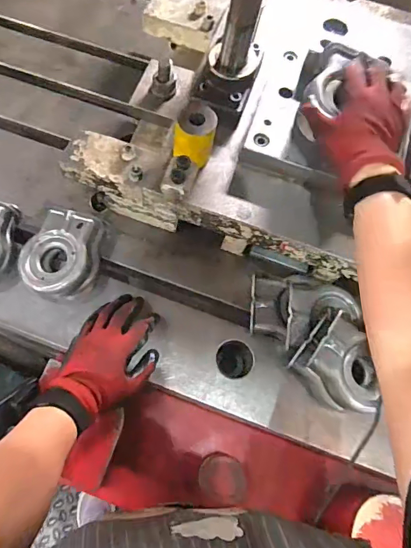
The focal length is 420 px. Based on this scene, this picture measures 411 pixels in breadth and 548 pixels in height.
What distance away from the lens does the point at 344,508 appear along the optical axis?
0.574 m

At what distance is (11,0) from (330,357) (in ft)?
2.812

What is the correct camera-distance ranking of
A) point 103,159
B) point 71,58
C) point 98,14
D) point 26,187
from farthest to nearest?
point 98,14 > point 71,58 > point 26,187 > point 103,159

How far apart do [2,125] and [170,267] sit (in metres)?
0.376

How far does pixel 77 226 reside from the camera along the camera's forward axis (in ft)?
1.866

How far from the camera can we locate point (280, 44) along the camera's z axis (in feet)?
2.722

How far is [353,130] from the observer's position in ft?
1.471

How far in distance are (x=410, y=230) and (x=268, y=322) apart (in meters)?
0.238

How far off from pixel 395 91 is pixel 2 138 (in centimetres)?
57.5

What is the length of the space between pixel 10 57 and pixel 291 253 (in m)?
0.605

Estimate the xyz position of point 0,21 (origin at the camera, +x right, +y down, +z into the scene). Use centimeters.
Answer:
(-38.7, -47.8, 73.5)

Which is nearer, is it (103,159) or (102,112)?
(103,159)

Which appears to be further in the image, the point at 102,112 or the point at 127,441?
the point at 102,112

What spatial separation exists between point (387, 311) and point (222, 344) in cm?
26.6

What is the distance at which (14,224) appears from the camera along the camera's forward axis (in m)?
0.594

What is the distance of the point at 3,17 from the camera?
74.8cm

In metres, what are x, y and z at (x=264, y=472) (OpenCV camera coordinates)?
(0.076, 0.269, 0.594)

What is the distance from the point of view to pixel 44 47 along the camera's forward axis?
0.722 metres

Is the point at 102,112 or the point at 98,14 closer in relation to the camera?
the point at 102,112

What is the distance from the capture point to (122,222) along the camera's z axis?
62.7cm

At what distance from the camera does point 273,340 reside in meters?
0.592

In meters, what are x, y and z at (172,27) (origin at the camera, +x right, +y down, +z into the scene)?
(-0.058, -0.415, 0.683)

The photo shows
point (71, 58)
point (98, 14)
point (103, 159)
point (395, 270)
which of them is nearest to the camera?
point (395, 270)
